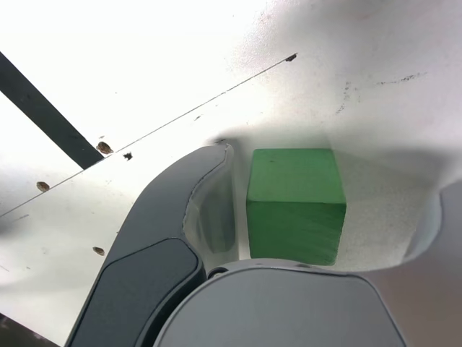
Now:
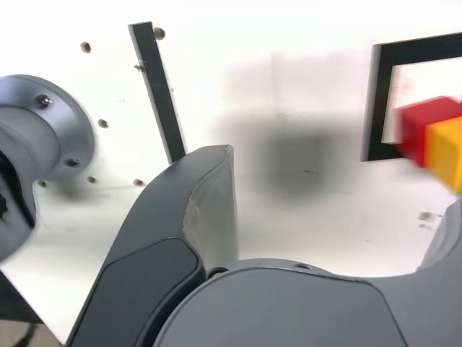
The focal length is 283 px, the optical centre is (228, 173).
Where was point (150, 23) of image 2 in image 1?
out of view
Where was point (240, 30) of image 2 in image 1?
out of view
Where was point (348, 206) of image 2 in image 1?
[427, 110]
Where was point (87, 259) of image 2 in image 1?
[71, 297]
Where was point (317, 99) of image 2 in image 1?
out of view
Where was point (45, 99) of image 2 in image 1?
out of view
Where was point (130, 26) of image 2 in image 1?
out of view
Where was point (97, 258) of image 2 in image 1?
[79, 294]
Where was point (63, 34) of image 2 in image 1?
out of view
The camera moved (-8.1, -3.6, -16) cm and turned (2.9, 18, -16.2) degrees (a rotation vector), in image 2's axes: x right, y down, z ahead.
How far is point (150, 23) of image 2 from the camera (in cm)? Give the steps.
In image 1: out of view, so can't triangulate
Depth by eye ≈ 22.1 cm
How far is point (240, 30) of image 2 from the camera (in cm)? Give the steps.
In image 1: out of view, so can't triangulate
Depth by eye ≈ 22.0 cm
